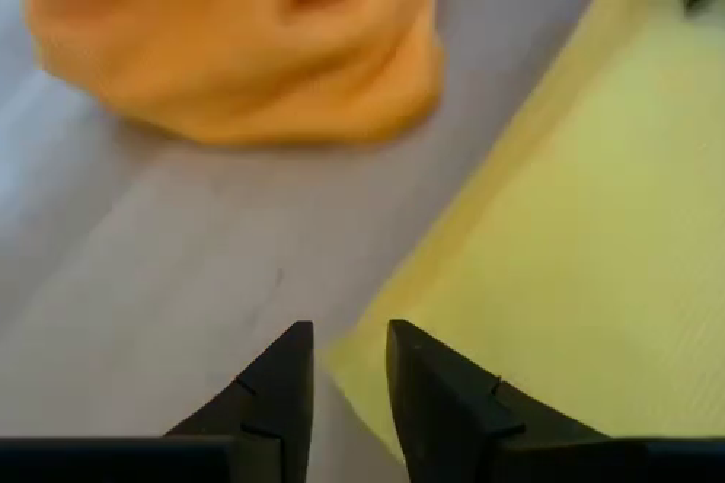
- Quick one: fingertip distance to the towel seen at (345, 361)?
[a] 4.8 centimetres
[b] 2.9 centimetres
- [b] 2.9 centimetres
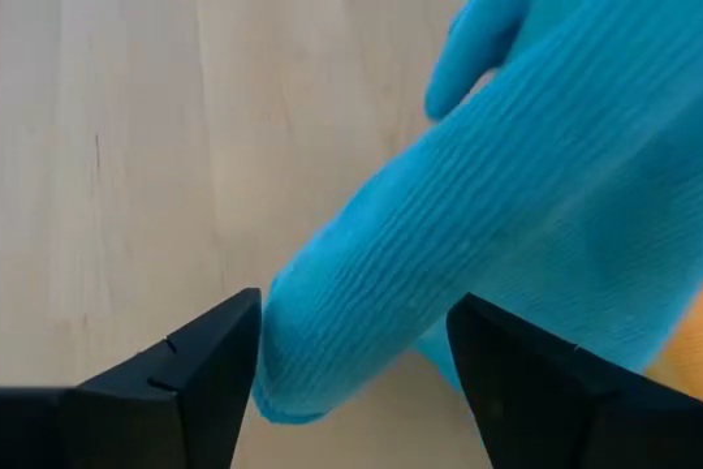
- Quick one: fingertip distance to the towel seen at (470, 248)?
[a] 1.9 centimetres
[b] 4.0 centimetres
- [b] 4.0 centimetres
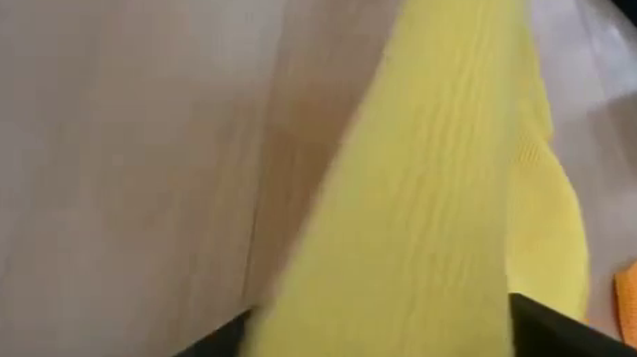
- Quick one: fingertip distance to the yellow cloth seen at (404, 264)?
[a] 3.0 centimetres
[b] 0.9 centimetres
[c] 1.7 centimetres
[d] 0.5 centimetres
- [a] 3.0 centimetres
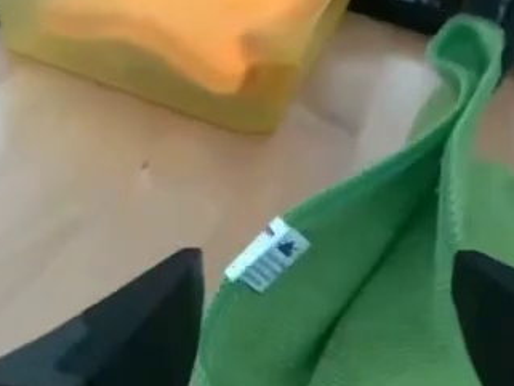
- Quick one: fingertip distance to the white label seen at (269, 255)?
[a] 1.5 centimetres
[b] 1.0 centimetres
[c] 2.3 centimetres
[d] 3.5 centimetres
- [d] 3.5 centimetres
